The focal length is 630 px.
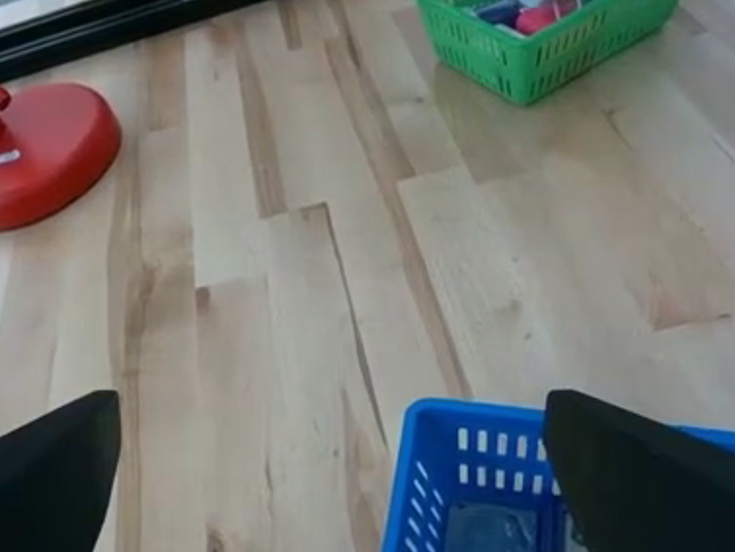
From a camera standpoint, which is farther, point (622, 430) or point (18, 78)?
point (18, 78)

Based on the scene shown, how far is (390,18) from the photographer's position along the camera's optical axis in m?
0.52

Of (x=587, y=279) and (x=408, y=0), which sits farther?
(x=408, y=0)

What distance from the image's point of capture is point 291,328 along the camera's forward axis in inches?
13.29

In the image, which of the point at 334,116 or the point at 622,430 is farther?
the point at 334,116

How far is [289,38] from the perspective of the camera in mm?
526

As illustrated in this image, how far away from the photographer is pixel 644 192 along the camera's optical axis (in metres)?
0.36

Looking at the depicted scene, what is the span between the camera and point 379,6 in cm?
53.3

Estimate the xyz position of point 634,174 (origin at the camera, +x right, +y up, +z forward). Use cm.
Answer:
(14.5, 5.6, 37.4)

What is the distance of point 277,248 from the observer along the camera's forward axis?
377 millimetres

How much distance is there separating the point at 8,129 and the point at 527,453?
1.445ft

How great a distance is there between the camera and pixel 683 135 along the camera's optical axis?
1.273 feet

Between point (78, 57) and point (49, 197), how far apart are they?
8.42 inches

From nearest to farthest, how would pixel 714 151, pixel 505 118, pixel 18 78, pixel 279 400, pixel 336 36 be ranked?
pixel 279 400
pixel 714 151
pixel 505 118
pixel 336 36
pixel 18 78

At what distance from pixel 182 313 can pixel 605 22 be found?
0.31 meters

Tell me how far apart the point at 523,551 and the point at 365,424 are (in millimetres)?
90

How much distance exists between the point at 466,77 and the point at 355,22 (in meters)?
0.12

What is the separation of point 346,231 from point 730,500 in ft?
1.03

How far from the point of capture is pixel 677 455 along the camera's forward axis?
0.275ft

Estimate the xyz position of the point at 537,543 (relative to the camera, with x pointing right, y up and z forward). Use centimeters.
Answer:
(6.1, -9.8, 23.8)

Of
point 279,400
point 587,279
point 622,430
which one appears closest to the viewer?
point 622,430

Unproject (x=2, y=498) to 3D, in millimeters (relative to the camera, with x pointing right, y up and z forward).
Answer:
(-40, -24, 63)

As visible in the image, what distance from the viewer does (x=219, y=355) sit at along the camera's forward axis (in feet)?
1.09
